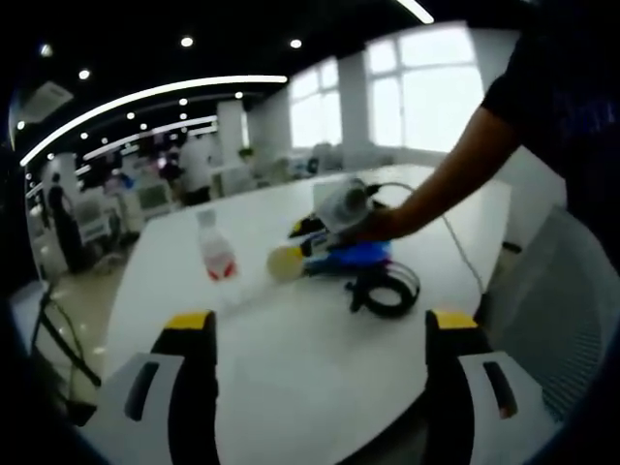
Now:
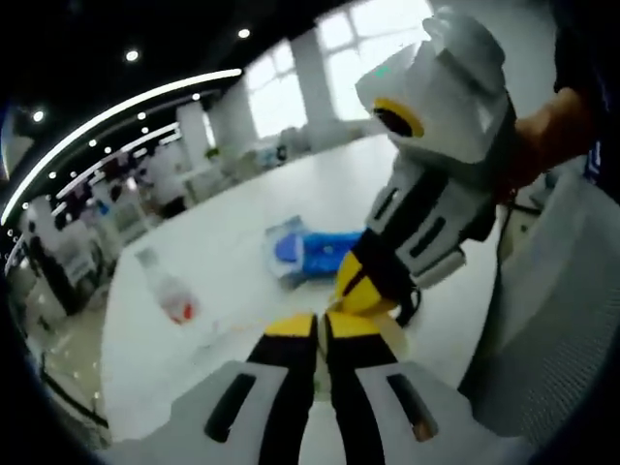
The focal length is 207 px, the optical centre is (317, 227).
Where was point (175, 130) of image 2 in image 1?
[213, 123]
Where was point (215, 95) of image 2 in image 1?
[257, 97]
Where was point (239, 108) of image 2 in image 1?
[279, 115]
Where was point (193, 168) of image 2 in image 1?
[224, 163]
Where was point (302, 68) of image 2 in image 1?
[345, 87]
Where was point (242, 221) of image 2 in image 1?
[274, 217]
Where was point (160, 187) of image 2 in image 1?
[191, 174]
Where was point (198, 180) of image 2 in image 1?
[227, 176]
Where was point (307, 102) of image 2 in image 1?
[345, 121]
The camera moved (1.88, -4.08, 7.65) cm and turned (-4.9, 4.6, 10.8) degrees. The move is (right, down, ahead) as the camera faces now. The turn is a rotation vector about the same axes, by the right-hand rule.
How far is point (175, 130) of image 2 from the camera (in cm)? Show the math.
Match in image 1: (213, 123)
Lens distortion: too large to triangulate
Depth by eye ≈ 442.8 cm
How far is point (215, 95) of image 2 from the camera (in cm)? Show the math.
Match in image 1: (257, 97)
Lens distortion: too large to triangulate
Depth by eye ≈ 469.2 cm
